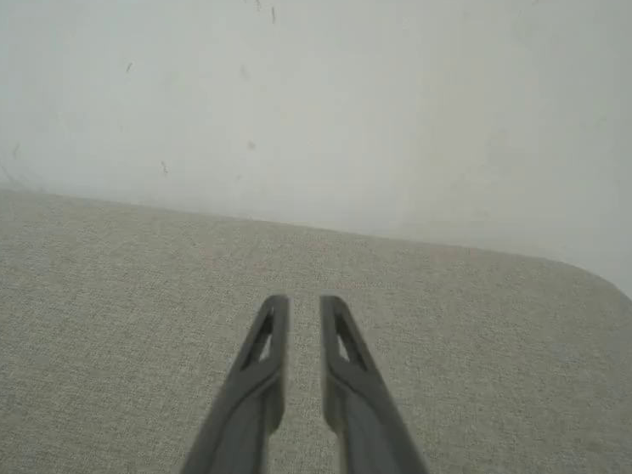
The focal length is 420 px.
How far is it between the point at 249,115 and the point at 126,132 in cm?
17.6

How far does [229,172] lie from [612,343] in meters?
0.474

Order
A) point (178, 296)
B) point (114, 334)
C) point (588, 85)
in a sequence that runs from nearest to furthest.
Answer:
point (114, 334)
point (178, 296)
point (588, 85)

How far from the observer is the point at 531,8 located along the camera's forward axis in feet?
1.427

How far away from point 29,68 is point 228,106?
10.56 inches

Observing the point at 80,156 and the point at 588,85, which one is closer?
the point at 588,85

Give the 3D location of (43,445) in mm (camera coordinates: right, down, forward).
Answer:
(-149, 114, 217)

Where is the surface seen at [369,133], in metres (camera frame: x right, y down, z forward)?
(0.066, -0.128, 0.528)

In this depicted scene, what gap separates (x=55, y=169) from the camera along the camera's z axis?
0.616 meters

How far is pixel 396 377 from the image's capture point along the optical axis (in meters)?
0.286

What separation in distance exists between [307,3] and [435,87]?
16.9 centimetres

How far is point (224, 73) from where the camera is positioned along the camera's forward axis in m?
0.510

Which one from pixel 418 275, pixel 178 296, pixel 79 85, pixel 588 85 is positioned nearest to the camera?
pixel 178 296

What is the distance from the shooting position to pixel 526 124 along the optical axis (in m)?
0.498

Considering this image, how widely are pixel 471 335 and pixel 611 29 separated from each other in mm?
356

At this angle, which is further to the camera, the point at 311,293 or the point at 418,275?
the point at 418,275

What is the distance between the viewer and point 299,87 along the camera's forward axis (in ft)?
1.667

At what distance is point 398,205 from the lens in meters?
0.578

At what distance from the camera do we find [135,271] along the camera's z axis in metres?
0.353

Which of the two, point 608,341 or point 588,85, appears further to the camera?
point 588,85

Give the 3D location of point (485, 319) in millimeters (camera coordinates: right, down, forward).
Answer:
(144, 71, 360)

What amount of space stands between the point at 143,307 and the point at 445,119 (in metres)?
0.394

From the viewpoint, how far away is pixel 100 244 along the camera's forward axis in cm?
38.6
